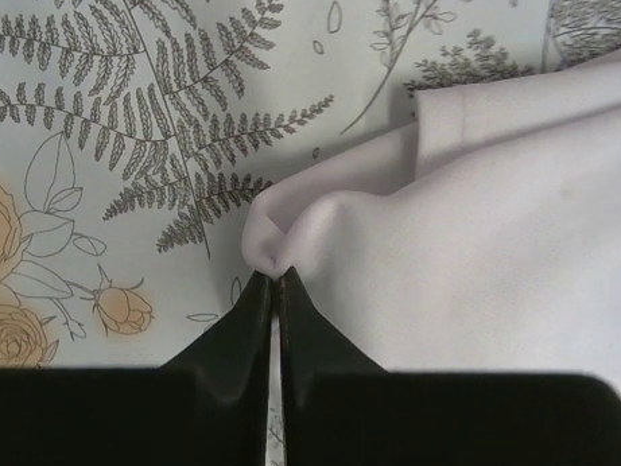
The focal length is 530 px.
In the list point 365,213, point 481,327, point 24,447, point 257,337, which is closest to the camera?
point 24,447

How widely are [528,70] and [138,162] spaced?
0.122 meters

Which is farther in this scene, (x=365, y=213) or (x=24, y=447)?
(x=365, y=213)

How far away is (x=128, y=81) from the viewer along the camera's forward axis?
0.146 meters

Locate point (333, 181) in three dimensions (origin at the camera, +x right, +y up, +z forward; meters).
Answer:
(0.007, 0.016, 0.158)

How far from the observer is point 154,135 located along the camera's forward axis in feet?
0.500

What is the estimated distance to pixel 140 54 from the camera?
5.66 inches

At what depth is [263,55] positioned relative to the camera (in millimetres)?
149

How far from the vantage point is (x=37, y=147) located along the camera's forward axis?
148 mm

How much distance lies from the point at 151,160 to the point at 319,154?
0.051 metres

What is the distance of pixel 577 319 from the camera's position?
0.593ft

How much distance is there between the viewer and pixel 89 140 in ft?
0.492

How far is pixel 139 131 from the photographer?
0.496 ft

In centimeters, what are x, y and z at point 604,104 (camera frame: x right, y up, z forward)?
(8.4, 3.7, 15.5)

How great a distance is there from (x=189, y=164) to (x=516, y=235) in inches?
3.96

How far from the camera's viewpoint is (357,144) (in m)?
0.163

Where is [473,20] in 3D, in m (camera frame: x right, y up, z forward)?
(0.048, 0.062, 0.155)

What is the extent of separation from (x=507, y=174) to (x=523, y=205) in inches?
0.47

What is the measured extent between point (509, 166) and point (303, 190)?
0.059m

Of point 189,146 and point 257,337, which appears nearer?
point 257,337

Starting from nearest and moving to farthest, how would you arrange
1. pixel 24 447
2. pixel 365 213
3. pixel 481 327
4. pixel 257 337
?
pixel 24 447 < pixel 257 337 < pixel 365 213 < pixel 481 327

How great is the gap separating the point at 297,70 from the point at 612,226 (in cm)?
10.8

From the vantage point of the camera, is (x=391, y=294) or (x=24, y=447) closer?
(x=24, y=447)
